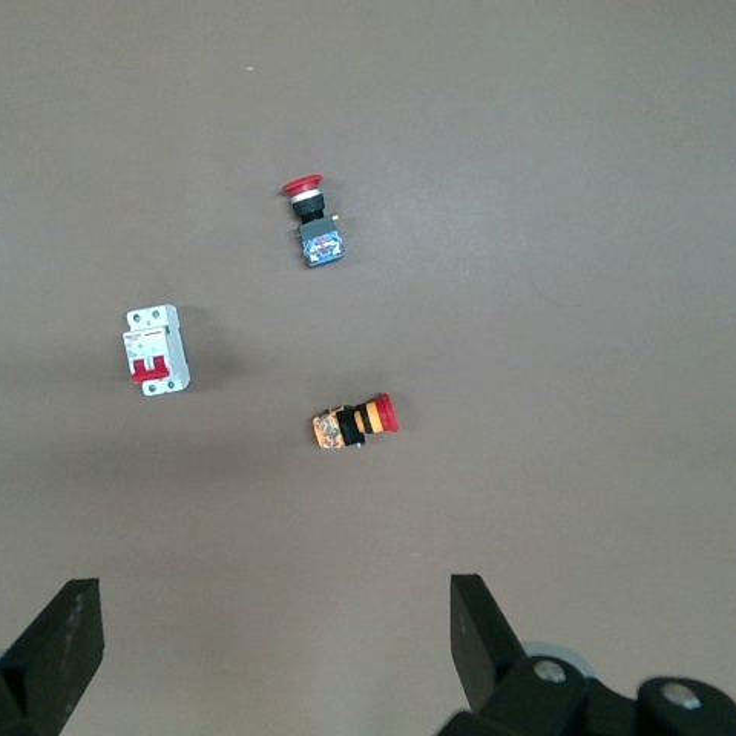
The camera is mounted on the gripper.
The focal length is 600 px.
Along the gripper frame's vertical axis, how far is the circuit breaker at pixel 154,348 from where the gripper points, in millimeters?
up by 38 mm
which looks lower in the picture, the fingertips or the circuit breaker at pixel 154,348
the fingertips
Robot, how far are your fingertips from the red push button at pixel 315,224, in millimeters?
410 mm
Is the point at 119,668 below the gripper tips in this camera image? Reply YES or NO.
YES
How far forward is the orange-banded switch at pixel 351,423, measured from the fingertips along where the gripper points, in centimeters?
39.1 cm
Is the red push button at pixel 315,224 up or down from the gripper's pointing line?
up
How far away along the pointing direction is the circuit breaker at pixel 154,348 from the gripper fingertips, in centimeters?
34.9 cm
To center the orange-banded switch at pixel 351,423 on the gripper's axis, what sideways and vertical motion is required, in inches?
right by 1.9 in and down by 1.4 in
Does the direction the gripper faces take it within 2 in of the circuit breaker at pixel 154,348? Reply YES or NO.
NO
